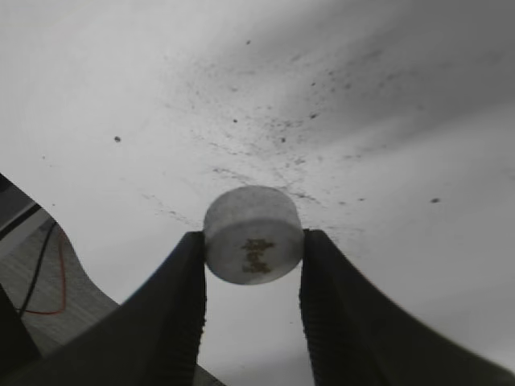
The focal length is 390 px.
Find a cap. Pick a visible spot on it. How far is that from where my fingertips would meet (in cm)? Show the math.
Where the fingertips would meet: pixel (255, 260), depth ≈ 12.1 cm
Cap: pixel (253, 236), depth ≈ 11.3 cm
Ahead = object depth − fingertip depth = 11.3 − 12.1 = -0.8 cm
Right of the fingertips ≈ 0.0 cm
Down from the fingertips ≈ -0.9 cm
Straight-line distance = √(ahead² + right² + down²) = √((-0.8)² + 0.0² + (-0.9)²) = 1.2 cm
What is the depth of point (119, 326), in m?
0.072
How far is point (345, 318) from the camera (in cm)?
7.4
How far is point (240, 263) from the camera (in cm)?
11.6
